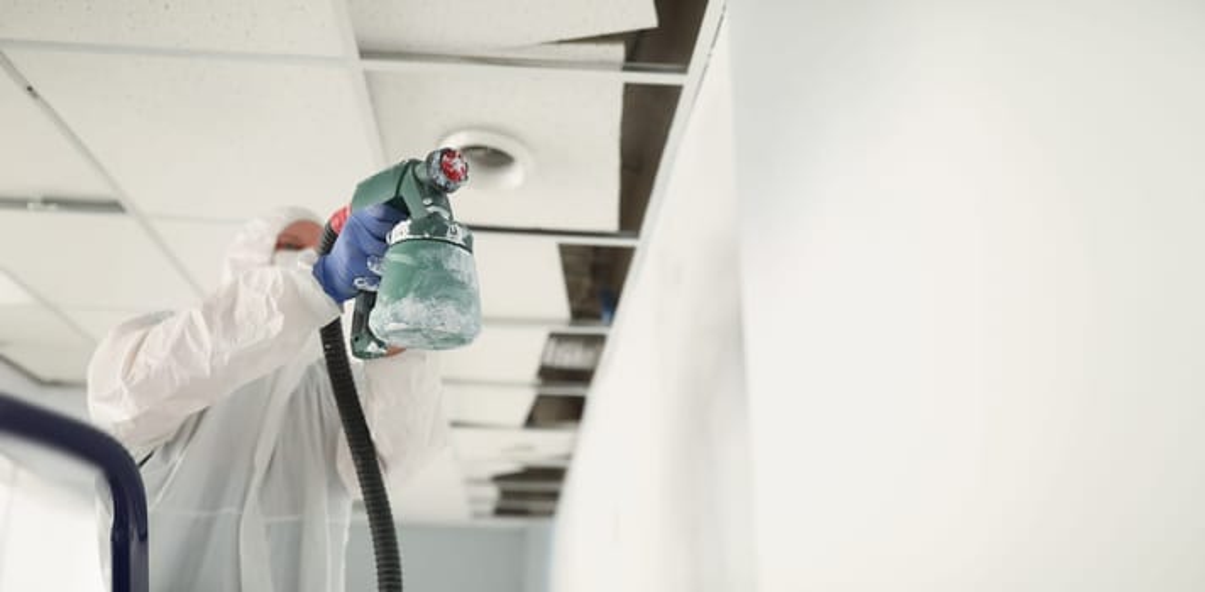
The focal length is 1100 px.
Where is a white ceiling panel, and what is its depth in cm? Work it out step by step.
Pixel: (528, 124)
Edges: (369, 87), (616, 178)
Span in the image = sqrt((616 - 369)**2 + (178 - 87)**2) = 263 px
Real span ~ 55.2 cm
Distance from the camera = focal length * real span / span in the image = 1100 * 55.2 / 263 = 230.9 cm
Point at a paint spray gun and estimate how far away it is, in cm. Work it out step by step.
Pixel: (418, 263)
Edges: (413, 347), (429, 154)
Span in the image = sqrt((429 - 413)**2 + (347 - 154)**2) = 194 px
Real span ~ 23.9 cm
Distance from the camera = focal length * real span / span in the image = 1100 * 23.9 / 194 = 135.5 cm
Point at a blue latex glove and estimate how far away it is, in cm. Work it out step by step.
Pixel: (357, 252)
Edges: (330, 296), (386, 205)
Span in the image = sqrt((386 - 330)**2 + (296 - 205)**2) = 107 px
Real span ~ 14.4 cm
Distance from the camera = focal length * real span / span in the image = 1100 * 14.4 / 107 = 148.0 cm
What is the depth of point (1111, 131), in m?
0.96
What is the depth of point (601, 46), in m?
2.08
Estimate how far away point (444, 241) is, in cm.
137.5
